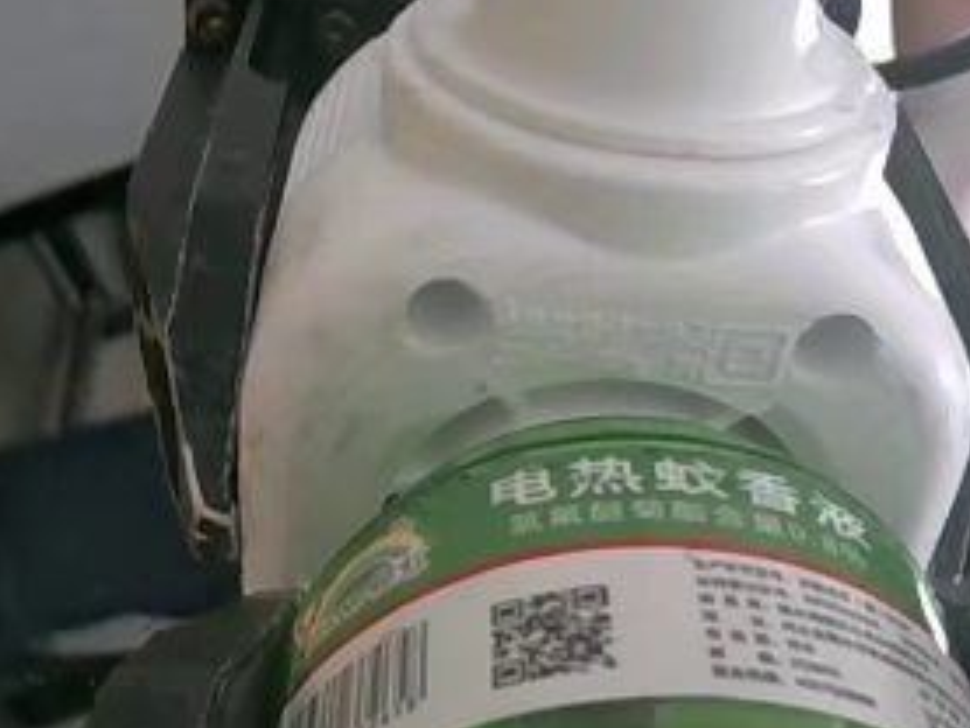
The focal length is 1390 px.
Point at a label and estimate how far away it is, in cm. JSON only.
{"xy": [593, 568], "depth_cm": 7.1}
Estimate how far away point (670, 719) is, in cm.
6.5
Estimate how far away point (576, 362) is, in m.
0.09
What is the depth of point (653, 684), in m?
0.07
